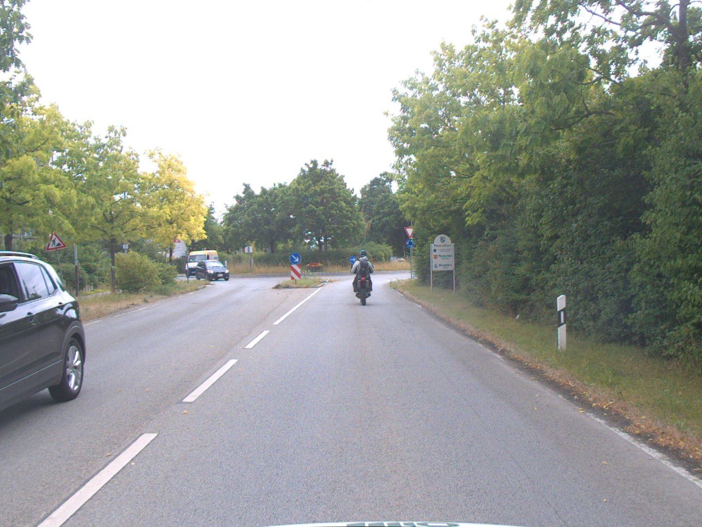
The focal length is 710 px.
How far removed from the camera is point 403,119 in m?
21.4

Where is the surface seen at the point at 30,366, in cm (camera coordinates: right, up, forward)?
(-294, -89, 657)

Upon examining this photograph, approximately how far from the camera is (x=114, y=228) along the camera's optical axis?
30264 millimetres

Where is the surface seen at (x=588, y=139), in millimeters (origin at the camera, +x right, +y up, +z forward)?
(4127, 2042, 12211)

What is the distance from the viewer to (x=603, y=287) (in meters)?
12.2

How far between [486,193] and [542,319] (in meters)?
7.84

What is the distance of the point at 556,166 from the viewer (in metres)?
14.7

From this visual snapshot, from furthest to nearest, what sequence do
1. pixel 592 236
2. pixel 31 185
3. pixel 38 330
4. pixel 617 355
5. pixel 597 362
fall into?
pixel 31 185
pixel 592 236
pixel 617 355
pixel 597 362
pixel 38 330

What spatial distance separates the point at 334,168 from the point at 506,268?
153 ft

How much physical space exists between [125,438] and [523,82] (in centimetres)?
827

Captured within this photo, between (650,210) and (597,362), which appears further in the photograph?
(650,210)

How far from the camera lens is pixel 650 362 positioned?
9895 mm

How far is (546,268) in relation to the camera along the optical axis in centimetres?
1612

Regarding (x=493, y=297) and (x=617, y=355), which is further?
(x=493, y=297)

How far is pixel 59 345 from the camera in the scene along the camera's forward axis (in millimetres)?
7296

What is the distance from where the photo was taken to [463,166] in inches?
886

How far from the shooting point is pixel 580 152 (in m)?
12.5

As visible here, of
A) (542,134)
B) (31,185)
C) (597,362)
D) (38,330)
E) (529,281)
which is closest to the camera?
(38,330)

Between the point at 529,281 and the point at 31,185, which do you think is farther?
the point at 31,185

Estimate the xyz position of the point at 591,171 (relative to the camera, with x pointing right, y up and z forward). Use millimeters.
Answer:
(4557, 1651, 13303)

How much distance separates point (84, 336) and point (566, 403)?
5.40 m

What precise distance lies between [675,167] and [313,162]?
5532 cm

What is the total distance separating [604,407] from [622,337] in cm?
536
